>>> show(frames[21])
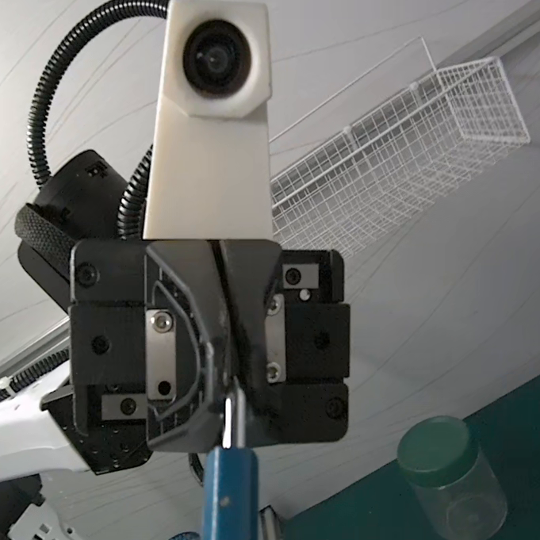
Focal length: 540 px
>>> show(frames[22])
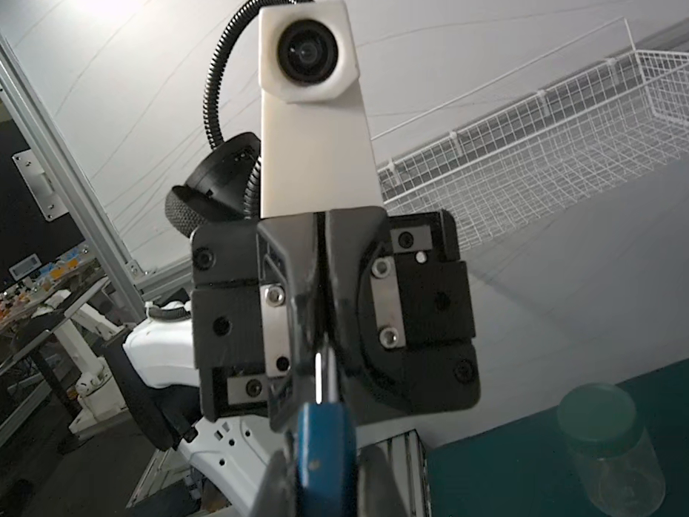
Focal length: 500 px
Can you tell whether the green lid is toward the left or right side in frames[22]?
right
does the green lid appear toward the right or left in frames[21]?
right
